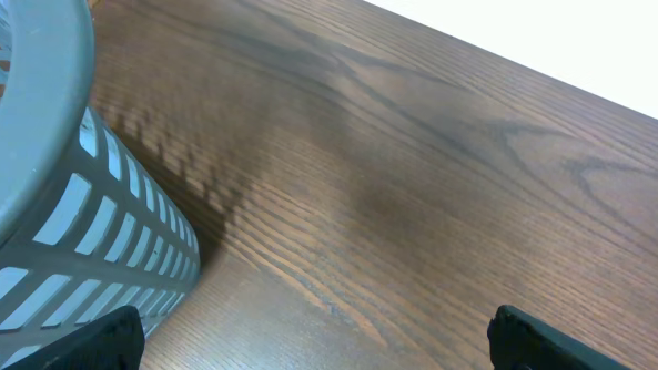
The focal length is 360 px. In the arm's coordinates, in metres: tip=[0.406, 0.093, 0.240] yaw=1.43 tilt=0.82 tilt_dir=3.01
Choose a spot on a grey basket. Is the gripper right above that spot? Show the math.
Grey basket: pixel (77, 247)
Spot straight below the gripper: (312, 333)
Error right in the image ≈ -0.097 m
Error up in the image ≈ 0.031 m
Image right, in the arm's axes = (cos(yaw), sin(yaw)) = (cos(1.43), sin(1.43)) = (0.140, 0.990)
Image up, in the arm's axes = (-sin(yaw), cos(yaw)) = (-0.990, 0.140)
Move = error right × image right + error up × image up = -0.097 × (0.140, 0.990) + 0.031 × (-0.990, 0.140) = (-0.044, -0.092) m
Target = tip + move = (0.406, 0.093) + (-0.044, -0.092) = (0.362, 0.001) m
Length of the move = √((-0.044)² + (-0.092)²) = 0.102 m
Lined up (within 0.02 m)? 0.102 ≥ 0.02, so no
